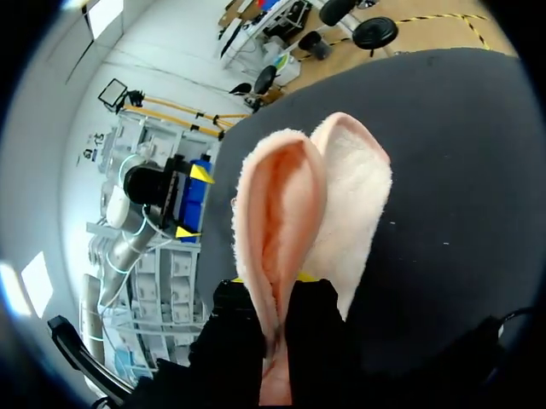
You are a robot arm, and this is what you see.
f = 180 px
Where along the depth axis is the point at column 143, row 305, counting from the camera? It's 4.8 ft away.
how far apart the point at column 378, row 267 and the point at column 221, row 92 I get 7.6 ft.
What's the depth to the point at column 211, row 156? Approximately 5.8 ft.
Quick one: depth of the point at column 221, row 92? I'd estimate 6.0 ft.
